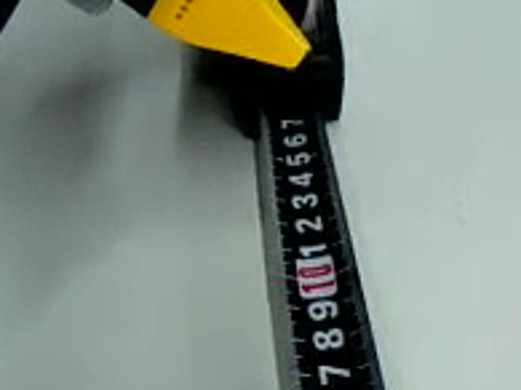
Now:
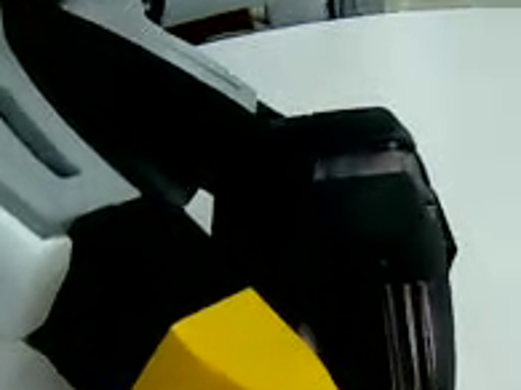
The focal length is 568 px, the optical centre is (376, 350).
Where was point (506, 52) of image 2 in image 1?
out of view
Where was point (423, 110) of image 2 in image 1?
out of view
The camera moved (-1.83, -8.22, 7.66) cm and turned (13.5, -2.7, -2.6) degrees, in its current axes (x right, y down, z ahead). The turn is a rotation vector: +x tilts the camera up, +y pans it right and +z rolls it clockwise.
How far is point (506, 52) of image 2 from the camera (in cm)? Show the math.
Same point in image 1: out of view, so can't triangulate
Depth by eye ≈ 34.6 cm
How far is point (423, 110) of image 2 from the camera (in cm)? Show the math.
Same point in image 1: out of view, so can't triangulate
Depth by eye ≈ 28.9 cm
